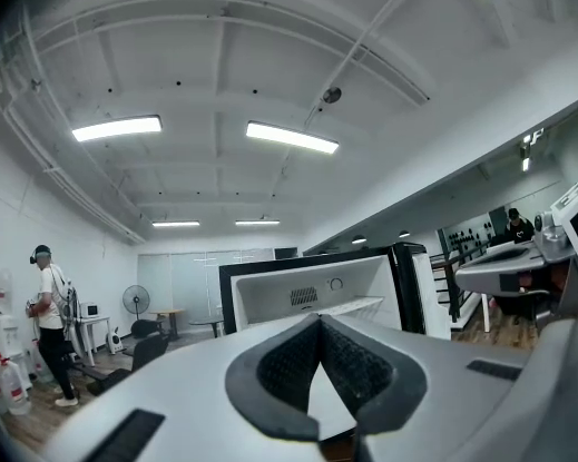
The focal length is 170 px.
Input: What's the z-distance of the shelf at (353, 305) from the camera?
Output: 0.39 metres
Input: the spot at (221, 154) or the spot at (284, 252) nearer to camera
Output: The spot at (221, 154)
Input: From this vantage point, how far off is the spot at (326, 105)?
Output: 2.25 metres
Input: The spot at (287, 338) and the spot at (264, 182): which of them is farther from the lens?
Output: The spot at (264, 182)
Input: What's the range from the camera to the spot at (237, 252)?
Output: 5.37 metres
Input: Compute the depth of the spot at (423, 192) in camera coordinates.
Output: 2.08 metres
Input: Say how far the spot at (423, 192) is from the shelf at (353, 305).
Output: 2.69 metres
